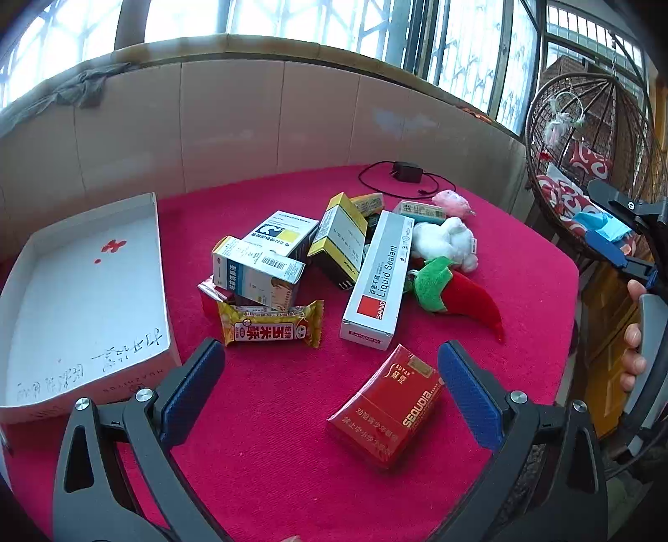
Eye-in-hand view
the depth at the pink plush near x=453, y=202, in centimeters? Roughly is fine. 43 centimeters
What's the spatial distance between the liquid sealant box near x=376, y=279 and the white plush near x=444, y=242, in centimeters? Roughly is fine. 11 centimeters
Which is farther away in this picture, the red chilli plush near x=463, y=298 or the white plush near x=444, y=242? the white plush
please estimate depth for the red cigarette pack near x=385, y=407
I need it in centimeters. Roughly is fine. 15 centimeters
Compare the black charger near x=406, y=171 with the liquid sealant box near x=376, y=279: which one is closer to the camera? the liquid sealant box
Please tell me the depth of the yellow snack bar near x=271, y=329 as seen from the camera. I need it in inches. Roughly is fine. 8 inches
